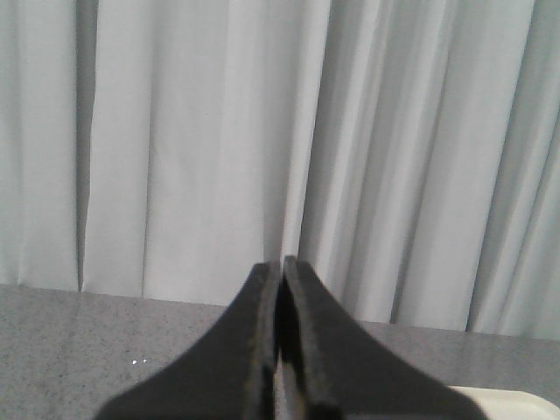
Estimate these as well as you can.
**Question:** What's the distance from my viewpoint to the spot at pixel (x=36, y=256)?
[A] 243.3 cm [B] 124.2 cm [C] 476.7 cm [D] 63.4 cm
**Answer:** D

**Question:** Could you check if the spot at pixel (x=476, y=122) is closer to the camera than 100 cm?
[A] No [B] Yes
**Answer:** B

**Question:** Report the depth value at the spot at pixel (x=497, y=22).
[A] 68.7 cm [B] 15.0 cm [C] 7.0 cm [D] 32.1 cm
**Answer:** A

**Question:** Estimate depth: the spot at pixel (x=513, y=238).
[A] 35.1 cm [B] 73.1 cm
**Answer:** B

**Question:** i need the depth for the spot at pixel (x=540, y=108)
[A] 45.9 cm [B] 70.6 cm [C] 29.8 cm
**Answer:** B

